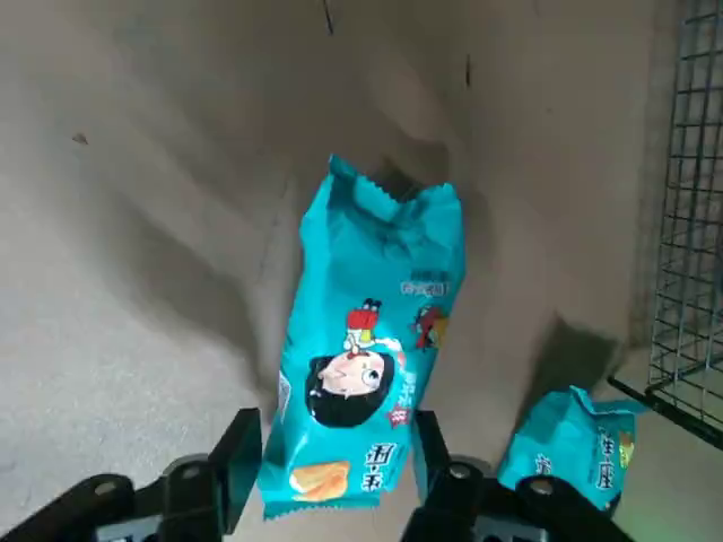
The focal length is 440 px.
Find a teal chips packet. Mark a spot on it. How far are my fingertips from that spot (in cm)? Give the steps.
Where the fingertips would meet: at (339, 426), depth ≈ 15.6 cm
Teal chips packet: at (373, 344), depth ≈ 13.3 cm
Ahead = object depth - fingertip depth = 13.3 - 15.6 = -2.3 cm
Right of the fingertips ≈ 1.2 cm
Down from the fingertips ≈ -3.3 cm
Total distance = sqrt(ahead^2 + right^2 + down^2) = sqrt((-2.3)^2 + 1.2^2 + (-3.3)^2) = 4.2 cm
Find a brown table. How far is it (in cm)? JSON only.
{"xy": [134, 227], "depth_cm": 13.9}
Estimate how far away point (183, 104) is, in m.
0.133
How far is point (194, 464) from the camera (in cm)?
10.7
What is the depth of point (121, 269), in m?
0.141
